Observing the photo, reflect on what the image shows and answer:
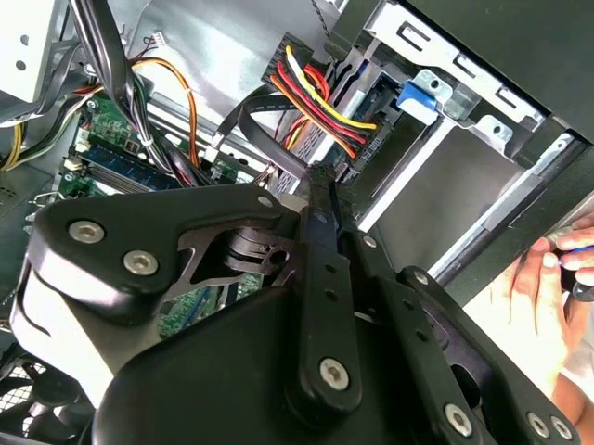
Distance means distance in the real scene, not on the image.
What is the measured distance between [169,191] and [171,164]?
0.171 metres

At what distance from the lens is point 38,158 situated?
1.040 feet

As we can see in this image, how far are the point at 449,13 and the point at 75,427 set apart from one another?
0.394 m

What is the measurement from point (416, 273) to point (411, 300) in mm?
28

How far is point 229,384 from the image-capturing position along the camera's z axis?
0.201 feet

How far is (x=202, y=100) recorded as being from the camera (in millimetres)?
303

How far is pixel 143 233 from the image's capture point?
0.077m

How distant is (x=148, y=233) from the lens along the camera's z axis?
3.07 inches

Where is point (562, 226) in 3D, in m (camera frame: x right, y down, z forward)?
(0.274, 0.006, 0.373)

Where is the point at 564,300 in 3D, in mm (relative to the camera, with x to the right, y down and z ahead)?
(278, 83, 376)

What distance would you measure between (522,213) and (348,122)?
0.086 meters

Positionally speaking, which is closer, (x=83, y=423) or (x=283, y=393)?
(x=283, y=393)

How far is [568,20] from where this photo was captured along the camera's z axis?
0.406ft

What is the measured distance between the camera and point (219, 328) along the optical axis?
70 mm

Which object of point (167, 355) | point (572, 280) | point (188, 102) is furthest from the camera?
point (572, 280)

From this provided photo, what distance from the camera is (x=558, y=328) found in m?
0.359

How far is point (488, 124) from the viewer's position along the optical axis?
0.156 m

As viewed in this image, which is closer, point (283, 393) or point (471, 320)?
point (283, 393)

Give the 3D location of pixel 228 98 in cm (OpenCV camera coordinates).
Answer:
(-5.5, -10.0, 30.3)

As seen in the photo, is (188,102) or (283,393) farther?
(188,102)

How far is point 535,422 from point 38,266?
10.4 cm

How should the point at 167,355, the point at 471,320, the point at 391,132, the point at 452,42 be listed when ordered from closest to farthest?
the point at 167,355 < the point at 471,320 < the point at 452,42 < the point at 391,132
